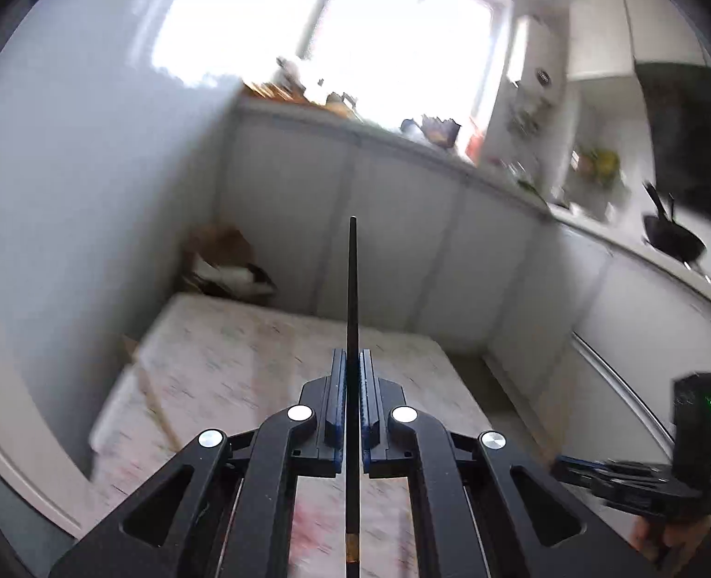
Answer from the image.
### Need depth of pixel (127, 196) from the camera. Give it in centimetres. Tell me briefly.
About 35.1 centimeters.

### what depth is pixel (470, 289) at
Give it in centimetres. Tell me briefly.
Looks like 107.1 centimeters.

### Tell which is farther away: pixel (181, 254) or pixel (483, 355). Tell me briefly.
Pixel (483, 355) is deeper.

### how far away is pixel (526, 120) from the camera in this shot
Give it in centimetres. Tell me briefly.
Pixel (526, 120) sits about 122.3 centimeters away.

